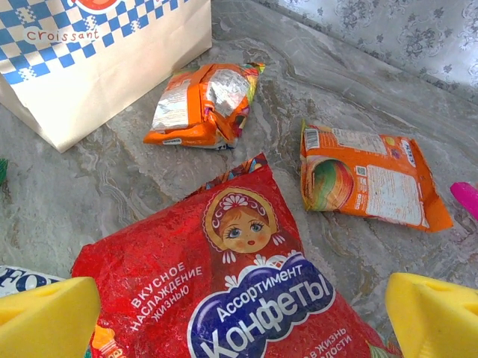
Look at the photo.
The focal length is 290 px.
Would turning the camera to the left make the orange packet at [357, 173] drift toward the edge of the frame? yes
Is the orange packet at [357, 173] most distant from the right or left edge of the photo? left
